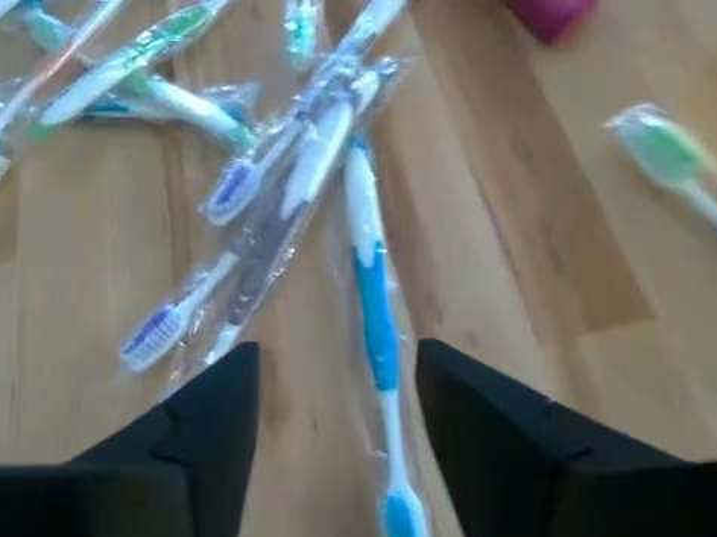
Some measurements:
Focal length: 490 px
Query: Would you say the toothbrush at pixel 400,510 is left or right of the gripper? Reply in plain English.
Result: Relative to the end effector, the toothbrush at pixel 400,510 falls on the right.
